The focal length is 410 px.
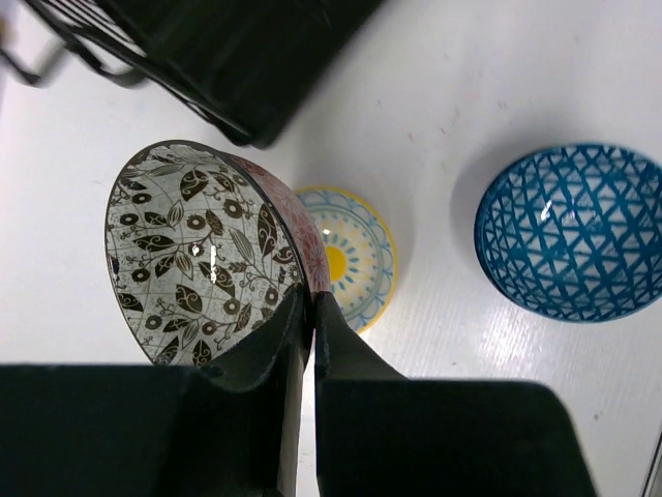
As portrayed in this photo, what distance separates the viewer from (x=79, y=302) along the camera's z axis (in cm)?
42.4

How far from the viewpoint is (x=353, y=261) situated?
354 millimetres

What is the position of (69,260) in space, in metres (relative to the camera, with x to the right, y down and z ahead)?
(-0.275, 0.010, 0.425)

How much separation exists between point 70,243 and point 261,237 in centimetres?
33.6

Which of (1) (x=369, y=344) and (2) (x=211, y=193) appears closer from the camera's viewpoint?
(2) (x=211, y=193)

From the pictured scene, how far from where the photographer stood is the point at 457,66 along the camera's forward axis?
0.341 meters

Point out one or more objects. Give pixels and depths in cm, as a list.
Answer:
- leaf bowl [197, 249]: 20.4 cm

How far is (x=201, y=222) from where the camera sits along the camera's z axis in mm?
199

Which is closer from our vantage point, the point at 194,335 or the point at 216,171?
the point at 216,171

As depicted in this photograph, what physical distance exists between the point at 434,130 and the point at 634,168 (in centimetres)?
14.7

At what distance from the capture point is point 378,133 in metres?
0.356

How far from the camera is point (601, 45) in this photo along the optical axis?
0.319 metres

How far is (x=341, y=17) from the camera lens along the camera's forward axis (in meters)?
0.325

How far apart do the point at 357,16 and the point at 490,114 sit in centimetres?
13.6

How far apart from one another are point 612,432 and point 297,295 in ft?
1.104

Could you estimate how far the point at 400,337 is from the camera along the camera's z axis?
358 millimetres

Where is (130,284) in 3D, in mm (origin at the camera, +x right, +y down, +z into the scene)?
(-97, 16, 197)

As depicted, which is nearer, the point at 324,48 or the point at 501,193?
the point at 501,193
